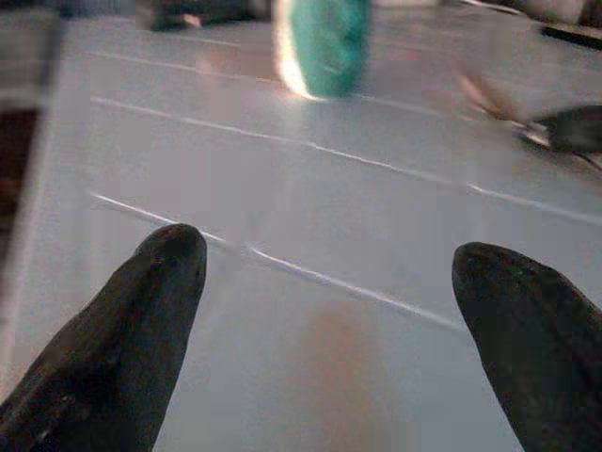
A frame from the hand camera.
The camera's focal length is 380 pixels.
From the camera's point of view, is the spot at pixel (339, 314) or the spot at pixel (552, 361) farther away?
spot at pixel (339, 314)
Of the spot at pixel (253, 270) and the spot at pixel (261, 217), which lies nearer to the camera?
spot at pixel (253, 270)
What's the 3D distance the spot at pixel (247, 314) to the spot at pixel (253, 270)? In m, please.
0.024
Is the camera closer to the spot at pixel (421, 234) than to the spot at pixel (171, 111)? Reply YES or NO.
YES
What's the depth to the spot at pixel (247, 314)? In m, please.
0.148
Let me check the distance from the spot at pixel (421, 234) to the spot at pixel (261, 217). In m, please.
0.080
